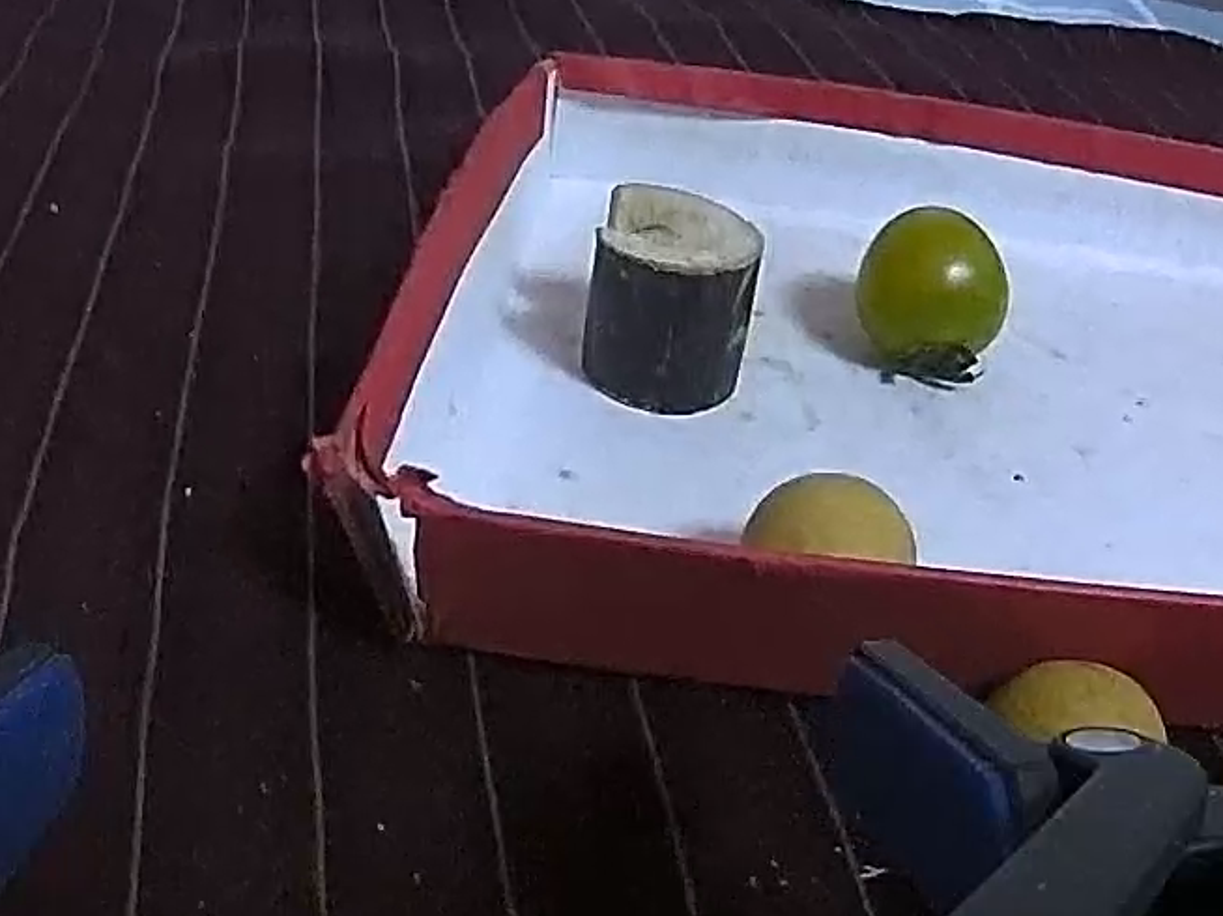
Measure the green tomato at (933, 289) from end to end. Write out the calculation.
Actual span ≈ 3.7 cm
Endpoints: (933, 206), (933, 380)
Span in the image = 380 - 206 = 174 px
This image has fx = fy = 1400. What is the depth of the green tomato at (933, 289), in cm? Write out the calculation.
Distance = focal length · actual span / span in the image = 1400 · 3.7 / 174 = 29.8 cm
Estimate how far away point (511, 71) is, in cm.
45.4
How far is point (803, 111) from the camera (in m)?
0.35
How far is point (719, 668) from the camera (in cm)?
20.3
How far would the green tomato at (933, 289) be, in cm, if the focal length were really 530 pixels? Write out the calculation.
Distance = focal length · actual span / span in the image = 530 · 3.7 / 174 = 11.3 cm
